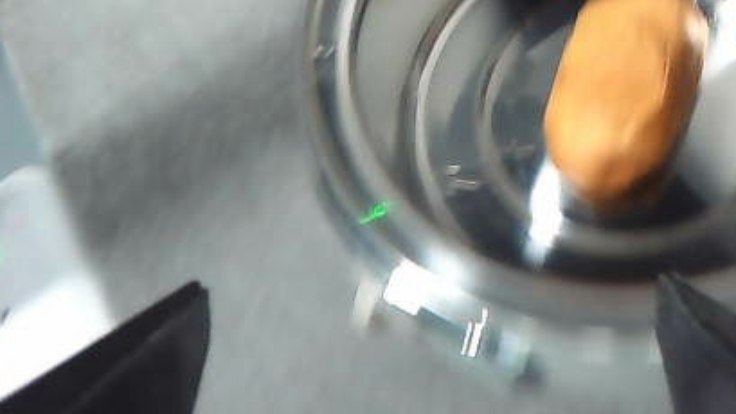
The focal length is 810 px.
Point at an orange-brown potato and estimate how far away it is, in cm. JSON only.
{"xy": [623, 94], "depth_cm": 31.0}
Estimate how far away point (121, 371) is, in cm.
9.5
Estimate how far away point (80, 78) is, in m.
0.521
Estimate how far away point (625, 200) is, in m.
0.358
